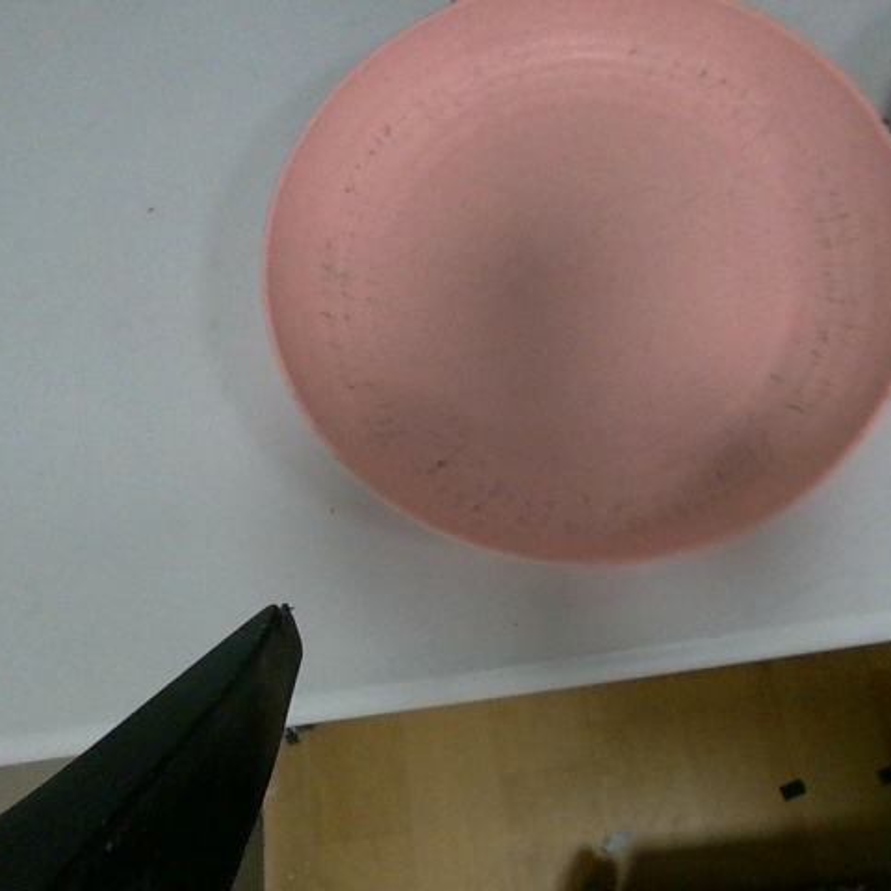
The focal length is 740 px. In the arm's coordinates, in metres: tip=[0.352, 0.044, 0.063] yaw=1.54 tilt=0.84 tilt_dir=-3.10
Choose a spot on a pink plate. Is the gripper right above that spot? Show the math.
Pink plate: at (593, 270)
Spot straight below the gripper: (569, 663)
Gap right in the image ≈ 0.010 m
Gap up in the image ≈ 0.141 m
Image right, in the arm's axes = (cos(yaw), sin(yaw)) = (cos(1.54), sin(1.54)) = (0.031, 1.000)
Image up, in the arm's axes = (-sin(yaw), cos(yaw)) = (-1.000, 0.031)
Move = gap right × image right + gap up × image up = 0.010 × (0.031, 1.000) + 0.141 × (-1.000, 0.031) = (-0.141, 0.014) m
New position = tip + move = (0.352, 0.044) + (-0.141, 0.014) = (0.211, 0.058) m
Length of the move = √((-0.141)² + 0.014²) = 0.142 m
Lined up (within 0.02 m)? 0.142 ≥ 0.02, so no
